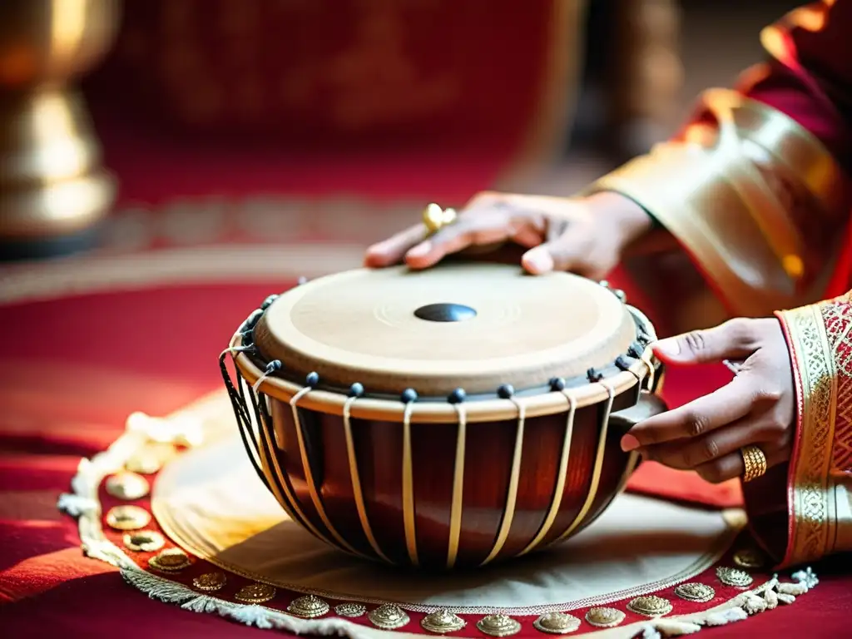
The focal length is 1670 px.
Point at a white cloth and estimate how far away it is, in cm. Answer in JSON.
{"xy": [527, 584], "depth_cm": 112.3}
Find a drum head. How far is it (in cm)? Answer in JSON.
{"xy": [444, 329], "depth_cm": 108.1}
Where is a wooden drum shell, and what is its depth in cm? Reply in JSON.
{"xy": [434, 481], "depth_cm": 104.7}
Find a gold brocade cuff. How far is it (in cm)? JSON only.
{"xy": [812, 437], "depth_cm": 111.0}
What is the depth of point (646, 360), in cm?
109.4
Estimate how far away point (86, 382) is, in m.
1.56
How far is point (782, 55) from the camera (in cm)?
139.4
